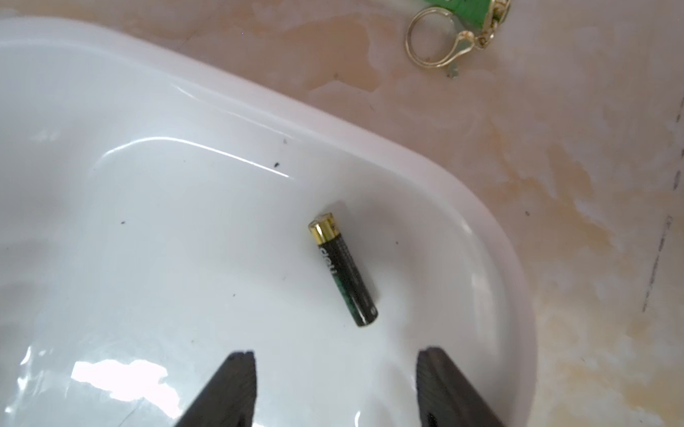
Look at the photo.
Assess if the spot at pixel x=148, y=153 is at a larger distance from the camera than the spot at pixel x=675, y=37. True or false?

False

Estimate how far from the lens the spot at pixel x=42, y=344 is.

13.5 centimetres

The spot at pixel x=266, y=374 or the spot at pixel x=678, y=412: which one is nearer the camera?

The spot at pixel x=266, y=374

